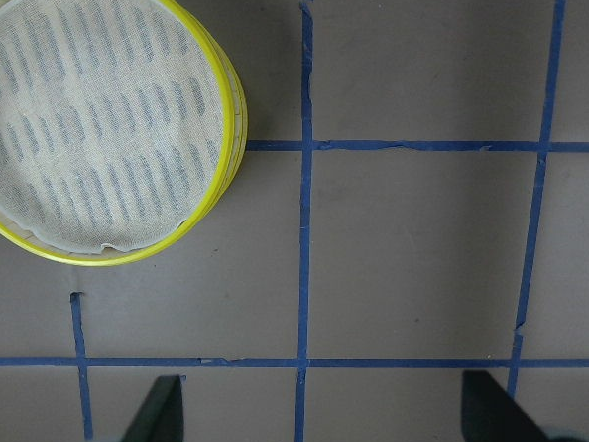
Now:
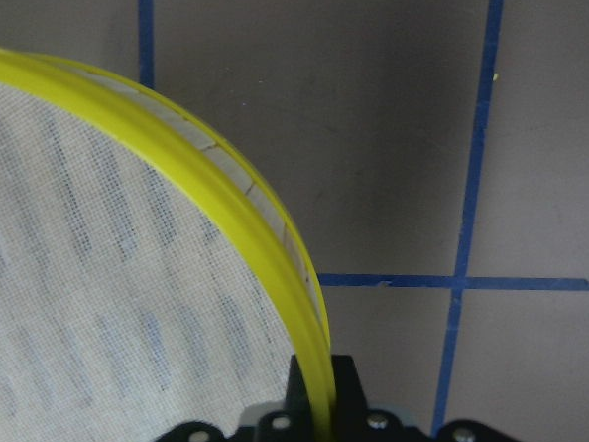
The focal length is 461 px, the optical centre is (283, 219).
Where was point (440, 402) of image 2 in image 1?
[529, 250]
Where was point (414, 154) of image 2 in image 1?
[508, 42]
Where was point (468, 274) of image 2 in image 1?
[551, 140]
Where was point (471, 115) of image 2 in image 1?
[551, 10]
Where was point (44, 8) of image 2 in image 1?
out of view
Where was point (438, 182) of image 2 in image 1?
[527, 64]
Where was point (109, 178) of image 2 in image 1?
out of view
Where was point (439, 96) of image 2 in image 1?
out of view
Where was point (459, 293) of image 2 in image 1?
[544, 155]
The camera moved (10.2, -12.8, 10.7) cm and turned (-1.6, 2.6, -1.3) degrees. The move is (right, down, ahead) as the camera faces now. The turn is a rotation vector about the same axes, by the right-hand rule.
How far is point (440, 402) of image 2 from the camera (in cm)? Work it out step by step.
In image 1: (529, 250)
Lens distortion: small
Corrected for the turn = (529, 250) rotated by (1.6, -2.6, 1.3) degrees = (502, 242)
Disparity in y = 242 - 402 = -160 px
Pixels from centre = 242 - 219 = 23 px
Depth = (focal length * move down - pixels from centre * move ahead) / disparity = (461 * (-12.8) - 23 * 10.7) / (-160) = (-5900.8 - 246.1) / (-160) = -6146.9 / (-160) = 38.4 cm
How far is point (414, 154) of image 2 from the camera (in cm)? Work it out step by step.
In image 1: (508, 42)
Lens distortion: small
Corrected for the turn = (508, 42) rotated by (1.6, -2.6, 1.3) degrees = (489, 36)
Disparity in y = 36 - 154 = -118 px
Pixels from centre = 36 - 219 = -183 px
Depth = (focal length * move down - pixels from centre * move ahead) / disparity = (461 * (-12.8) - (-183) * 10.7) / (-118) = (-5900.8 - (-1958.1)) / (-118) = -3942.7 / (-118) = 33.4 cm
